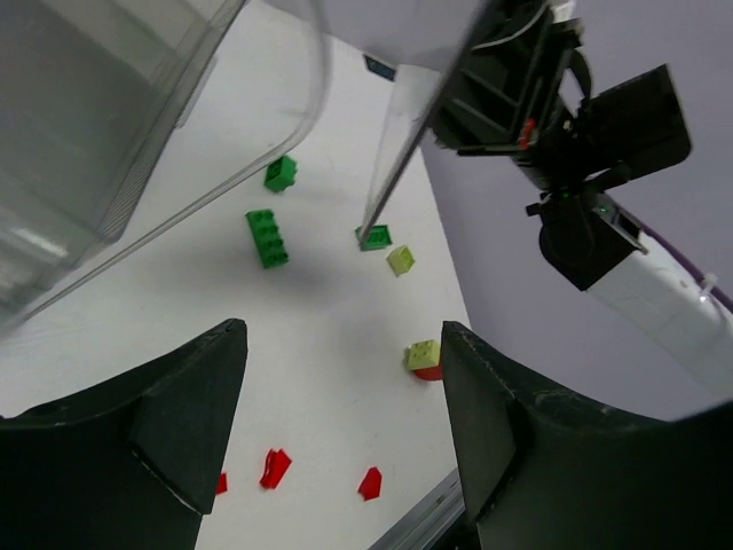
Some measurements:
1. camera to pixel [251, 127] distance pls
52.7 cm.
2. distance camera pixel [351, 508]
49.3 cm.
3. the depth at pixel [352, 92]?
71.4 cm.
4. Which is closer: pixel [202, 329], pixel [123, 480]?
Pixel [123, 480].
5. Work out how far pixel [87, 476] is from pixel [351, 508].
48.3 cm.
